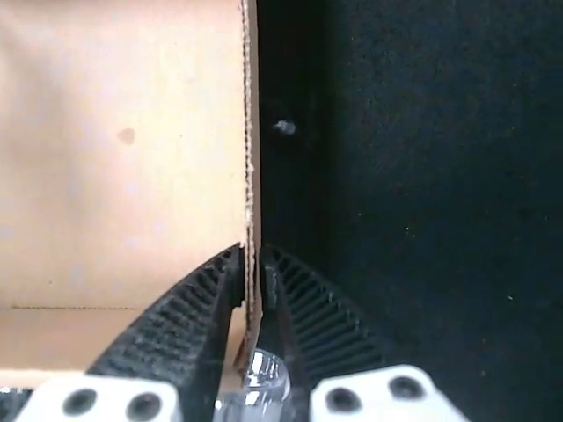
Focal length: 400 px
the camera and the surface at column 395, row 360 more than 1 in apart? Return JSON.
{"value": true}
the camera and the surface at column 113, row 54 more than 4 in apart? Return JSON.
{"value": true}
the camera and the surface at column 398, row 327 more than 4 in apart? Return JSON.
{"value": true}
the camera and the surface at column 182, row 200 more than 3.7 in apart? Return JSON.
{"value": true}
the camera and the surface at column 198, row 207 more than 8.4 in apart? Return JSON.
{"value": false}
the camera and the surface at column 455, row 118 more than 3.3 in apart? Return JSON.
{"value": true}
